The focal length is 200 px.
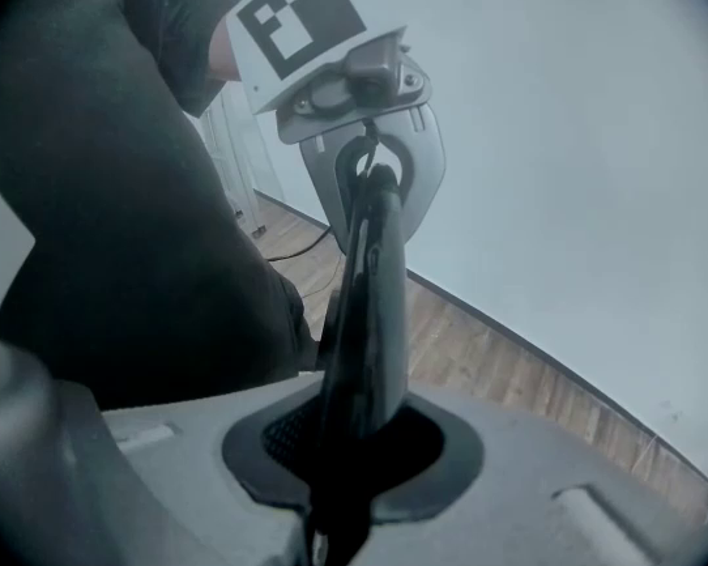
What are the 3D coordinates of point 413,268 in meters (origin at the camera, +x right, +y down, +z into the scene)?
(0.361, -0.086, 1.162)

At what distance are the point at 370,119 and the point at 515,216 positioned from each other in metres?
0.734

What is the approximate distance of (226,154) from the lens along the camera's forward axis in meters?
1.201

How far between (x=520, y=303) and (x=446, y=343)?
0.425 meters

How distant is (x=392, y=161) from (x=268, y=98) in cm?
81.7

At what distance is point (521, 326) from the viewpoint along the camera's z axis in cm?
82.6

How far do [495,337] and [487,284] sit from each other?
355 mm

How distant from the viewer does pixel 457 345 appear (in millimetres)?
962

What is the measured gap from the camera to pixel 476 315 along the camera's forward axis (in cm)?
101.4

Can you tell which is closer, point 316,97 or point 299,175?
point 316,97

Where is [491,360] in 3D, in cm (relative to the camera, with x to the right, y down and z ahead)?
(73.2, 42.1, 89.2)

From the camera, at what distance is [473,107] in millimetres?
412

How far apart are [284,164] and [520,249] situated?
5.029 ft

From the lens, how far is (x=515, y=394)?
77.9 cm

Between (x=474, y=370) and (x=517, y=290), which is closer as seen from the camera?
(x=517, y=290)

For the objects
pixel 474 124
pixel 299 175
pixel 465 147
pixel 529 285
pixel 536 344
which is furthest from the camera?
pixel 299 175

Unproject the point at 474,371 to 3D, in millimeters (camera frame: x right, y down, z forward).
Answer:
(620, 466, 879)

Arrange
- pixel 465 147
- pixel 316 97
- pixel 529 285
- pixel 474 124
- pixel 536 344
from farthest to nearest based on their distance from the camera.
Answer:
pixel 536 344 > pixel 529 285 > pixel 465 147 > pixel 474 124 > pixel 316 97

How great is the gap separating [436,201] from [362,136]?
0.767m

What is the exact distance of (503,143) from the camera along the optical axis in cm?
42.6

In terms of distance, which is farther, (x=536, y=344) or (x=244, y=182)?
(x=244, y=182)

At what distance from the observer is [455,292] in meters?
1.037

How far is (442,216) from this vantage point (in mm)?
782
